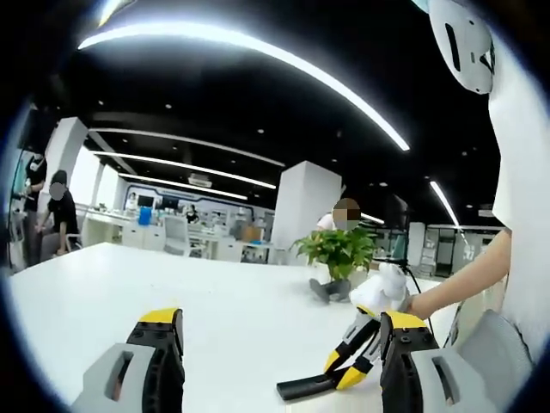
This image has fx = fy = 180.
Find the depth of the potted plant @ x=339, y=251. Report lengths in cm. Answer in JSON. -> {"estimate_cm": 70.9}
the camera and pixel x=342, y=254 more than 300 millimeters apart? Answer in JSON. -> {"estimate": true}
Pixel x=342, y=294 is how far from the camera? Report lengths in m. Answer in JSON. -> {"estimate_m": 0.649}
